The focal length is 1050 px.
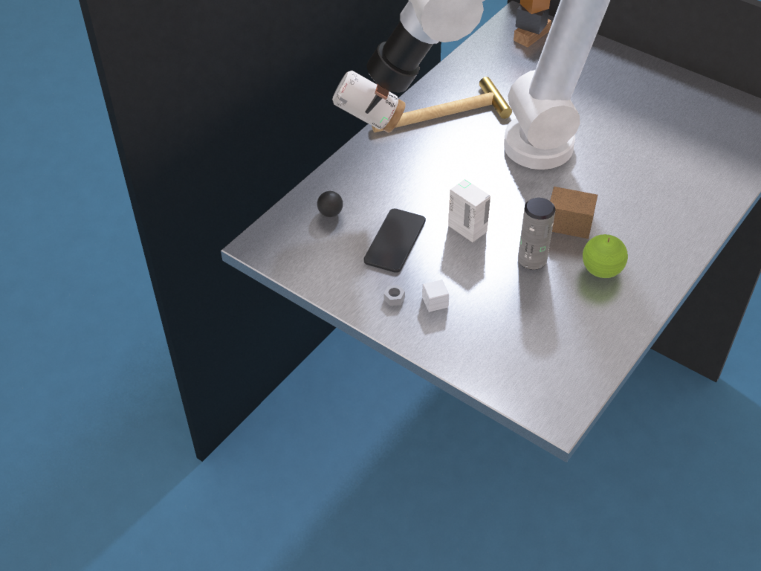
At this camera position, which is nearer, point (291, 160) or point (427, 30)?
point (427, 30)

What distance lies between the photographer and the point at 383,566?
245.5 cm

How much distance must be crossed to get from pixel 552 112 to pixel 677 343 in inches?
42.78

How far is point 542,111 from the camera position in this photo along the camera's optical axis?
1.937m

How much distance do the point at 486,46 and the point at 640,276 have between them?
0.722 meters

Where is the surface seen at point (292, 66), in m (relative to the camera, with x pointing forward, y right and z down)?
(2.182, -0.184, -0.457)

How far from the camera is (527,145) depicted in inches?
80.07

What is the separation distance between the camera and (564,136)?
199.7 centimetres

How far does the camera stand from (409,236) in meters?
1.910

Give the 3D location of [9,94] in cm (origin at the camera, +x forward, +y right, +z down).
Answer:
(364.4, -129.3, -66.7)

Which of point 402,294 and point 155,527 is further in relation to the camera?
point 155,527

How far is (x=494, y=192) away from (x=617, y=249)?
29.6cm

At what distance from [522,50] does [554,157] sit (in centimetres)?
38.8

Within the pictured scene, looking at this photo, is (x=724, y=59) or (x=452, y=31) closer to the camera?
(x=452, y=31)

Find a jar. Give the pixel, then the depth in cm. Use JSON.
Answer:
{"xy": [360, 98], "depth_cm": 185.2}

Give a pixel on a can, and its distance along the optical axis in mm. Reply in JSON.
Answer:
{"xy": [536, 233], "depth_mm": 1790}

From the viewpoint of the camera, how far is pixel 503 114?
213.1 centimetres

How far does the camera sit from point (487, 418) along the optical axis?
2730 millimetres

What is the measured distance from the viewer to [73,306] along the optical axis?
117.91 inches
